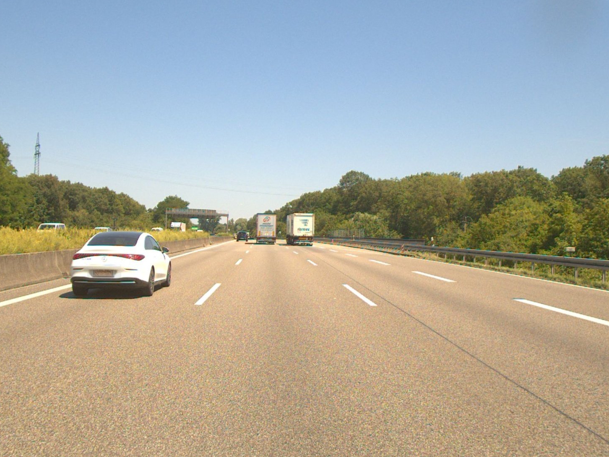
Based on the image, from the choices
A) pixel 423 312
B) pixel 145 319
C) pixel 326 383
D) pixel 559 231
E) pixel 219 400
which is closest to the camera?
pixel 219 400

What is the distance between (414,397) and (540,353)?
3.19m

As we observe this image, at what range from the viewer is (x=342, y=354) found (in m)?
8.59

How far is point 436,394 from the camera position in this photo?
660 cm

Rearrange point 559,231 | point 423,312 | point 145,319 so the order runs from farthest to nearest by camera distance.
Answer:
1. point 559,231
2. point 423,312
3. point 145,319

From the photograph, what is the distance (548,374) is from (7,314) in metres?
9.35

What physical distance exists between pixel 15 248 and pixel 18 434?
15.3 meters

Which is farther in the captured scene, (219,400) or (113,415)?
(219,400)

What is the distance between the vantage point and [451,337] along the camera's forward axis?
1019cm

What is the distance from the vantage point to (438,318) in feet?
40.8

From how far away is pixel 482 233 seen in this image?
137 feet

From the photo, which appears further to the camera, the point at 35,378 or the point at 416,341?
the point at 416,341

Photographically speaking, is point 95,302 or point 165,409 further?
point 95,302

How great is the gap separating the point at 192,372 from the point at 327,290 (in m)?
11.0

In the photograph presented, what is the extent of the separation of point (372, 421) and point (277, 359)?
2832mm

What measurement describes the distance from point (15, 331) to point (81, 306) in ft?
11.7

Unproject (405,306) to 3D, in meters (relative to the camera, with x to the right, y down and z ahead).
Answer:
(2.13, 1.58, 14.32)

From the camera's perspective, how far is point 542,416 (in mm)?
5739

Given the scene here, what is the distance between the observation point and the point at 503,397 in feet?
21.2

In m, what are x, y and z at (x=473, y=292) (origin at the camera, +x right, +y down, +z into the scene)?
(4.53, 1.64, 18.24)

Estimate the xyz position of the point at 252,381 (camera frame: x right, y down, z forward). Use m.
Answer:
(-0.54, 1.49, 6.91)

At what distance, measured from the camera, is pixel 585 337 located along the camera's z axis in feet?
34.2

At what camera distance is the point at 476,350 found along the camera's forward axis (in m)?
9.12
